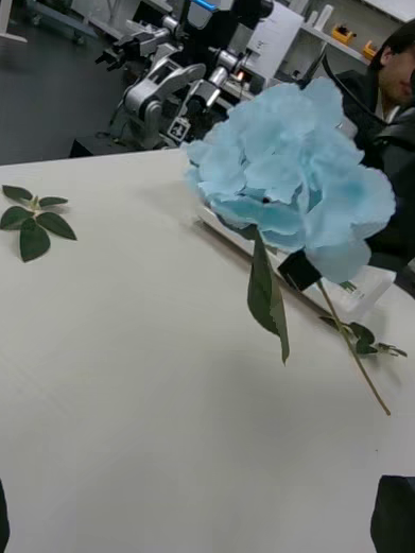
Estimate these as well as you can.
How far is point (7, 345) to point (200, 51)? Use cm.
Roughly 217.6 centimeters
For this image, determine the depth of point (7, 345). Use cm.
Roughly 37.2 centimeters
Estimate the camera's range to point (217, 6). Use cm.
Roughly 197.0 centimeters
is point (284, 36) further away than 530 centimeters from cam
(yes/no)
No
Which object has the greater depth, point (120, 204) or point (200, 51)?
Point (200, 51)
